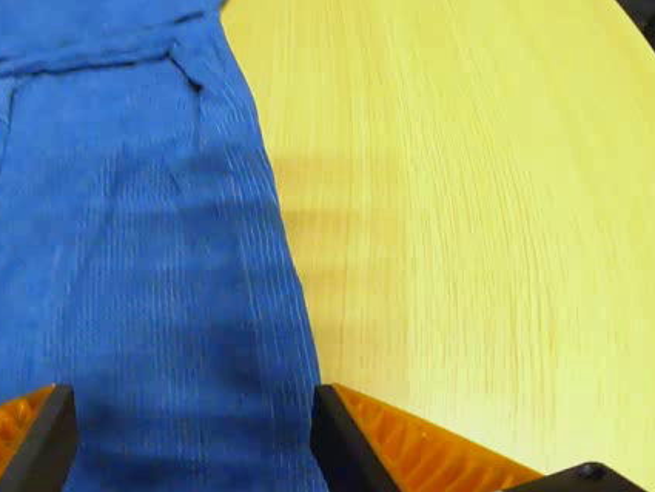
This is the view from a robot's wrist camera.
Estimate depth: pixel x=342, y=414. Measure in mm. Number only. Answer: 137
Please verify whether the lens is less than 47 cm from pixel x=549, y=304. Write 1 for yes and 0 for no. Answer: 1
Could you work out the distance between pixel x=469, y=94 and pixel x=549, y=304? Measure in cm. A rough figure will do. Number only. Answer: 18
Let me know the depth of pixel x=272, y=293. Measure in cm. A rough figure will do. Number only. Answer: 26
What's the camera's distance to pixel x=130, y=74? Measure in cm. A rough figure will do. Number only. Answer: 33
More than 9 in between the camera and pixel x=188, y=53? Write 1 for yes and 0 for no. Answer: 1
